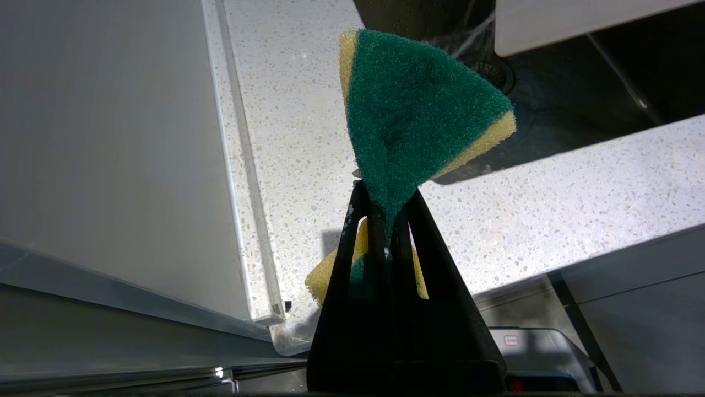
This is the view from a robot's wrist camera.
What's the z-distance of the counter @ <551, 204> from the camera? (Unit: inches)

12.6 in

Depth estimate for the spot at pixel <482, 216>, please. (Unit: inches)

12.5 in

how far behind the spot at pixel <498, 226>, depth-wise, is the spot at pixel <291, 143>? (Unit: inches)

1.9 in

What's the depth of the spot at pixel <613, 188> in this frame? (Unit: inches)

12.8 in

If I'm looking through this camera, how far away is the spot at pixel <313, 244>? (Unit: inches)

12.4 in

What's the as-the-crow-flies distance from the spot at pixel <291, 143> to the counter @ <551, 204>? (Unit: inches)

9.9 in

